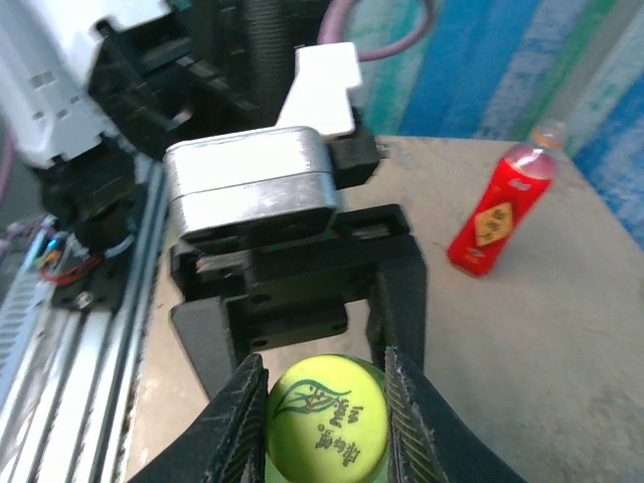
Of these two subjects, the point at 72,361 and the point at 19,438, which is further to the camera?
the point at 72,361

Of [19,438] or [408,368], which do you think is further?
[19,438]

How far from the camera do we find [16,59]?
30.0cm

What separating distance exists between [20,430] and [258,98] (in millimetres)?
374

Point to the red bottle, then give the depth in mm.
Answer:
[498, 216], 447 mm

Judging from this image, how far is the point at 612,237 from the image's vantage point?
2.029 feet

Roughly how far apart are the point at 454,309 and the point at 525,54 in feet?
1.644

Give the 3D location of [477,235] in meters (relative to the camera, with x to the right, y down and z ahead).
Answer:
(0.190, -0.004, 0.481)

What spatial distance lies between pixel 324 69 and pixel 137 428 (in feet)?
1.219

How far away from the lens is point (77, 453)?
342 millimetres

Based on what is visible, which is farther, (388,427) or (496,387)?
(496,387)

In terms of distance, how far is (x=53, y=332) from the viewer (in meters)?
0.404

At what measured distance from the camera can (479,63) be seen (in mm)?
695

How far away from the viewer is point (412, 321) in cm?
14.7

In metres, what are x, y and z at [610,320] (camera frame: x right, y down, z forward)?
(0.378, 0.107, 0.512)

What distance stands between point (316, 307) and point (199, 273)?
56mm

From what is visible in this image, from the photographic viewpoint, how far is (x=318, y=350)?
0.432 m

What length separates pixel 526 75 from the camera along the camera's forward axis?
0.726 metres
